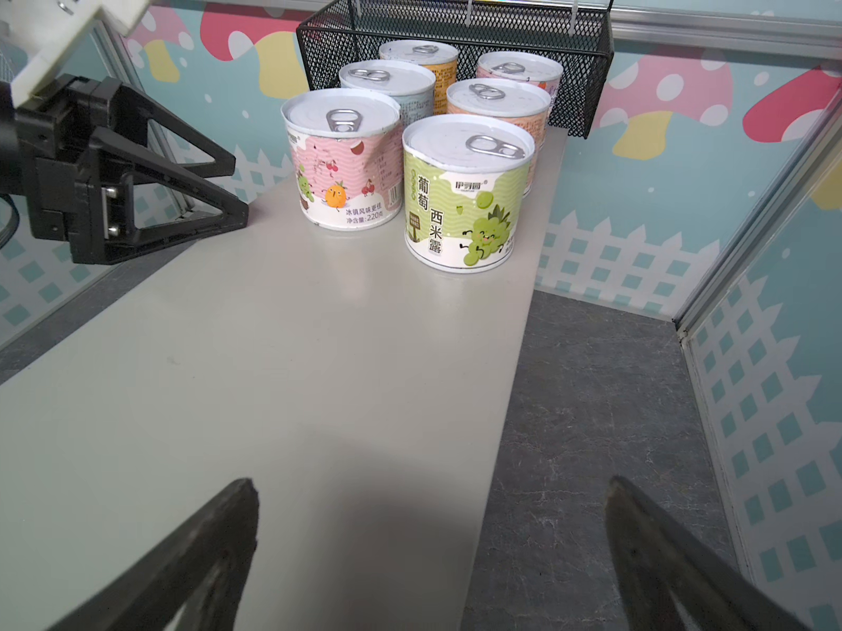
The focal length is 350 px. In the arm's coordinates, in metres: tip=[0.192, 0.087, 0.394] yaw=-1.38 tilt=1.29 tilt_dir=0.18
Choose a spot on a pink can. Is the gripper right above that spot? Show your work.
Pink can: pixel (342, 123)
Spot straight below the gripper: (422, 547)
Offset right in the picture ≈ -0.050 m
Offset up in the picture ≈ 0.189 m
Picture right, in the arm's axes = (cos(yaw), sin(yaw)) = (cos(-1.38), sin(-1.38)) = (0.190, -0.982)
Picture up, in the arm's axes = (-sin(yaw), cos(yaw)) = (0.982, 0.190)
Move = offset right × picture right + offset up × picture up = -0.050 × (0.190, -0.982) + 0.189 × (0.982, 0.190) = (0.176, 0.085) m
New position = tip + move = (0.192, 0.087) + (0.176, 0.085) = (0.368, 0.172) m
Distance to move = √(0.176² + 0.085²) = 0.195 m
Lined up (within 0.02 m)? 0.195 ≥ 0.02, so no
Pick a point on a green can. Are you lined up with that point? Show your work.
Green can: pixel (468, 154)
Spot straight below the gripper: (422, 547)
Offset right in the picture ≈ 0.023 m
Offset up in the picture ≈ 0.156 m
Picture right, in the arm's axes = (cos(yaw), sin(yaw)) = (cos(-1.38), sin(-1.38)) = (0.190, -0.982)
Picture up, in the arm's axes = (-sin(yaw), cos(yaw)) = (0.982, 0.190)
Move = offset right × picture right + offset up × picture up = 0.023 × (0.190, -0.982) + 0.156 × (0.982, 0.190) = (0.158, 0.007) m
New position = tip + move = (0.192, 0.087) + (0.158, 0.007) = (0.350, 0.094) m
Distance to move = √(0.158² + 0.007²) = 0.158 m
Lined up (within 0.02 m)? 0.158 ≥ 0.02, so no
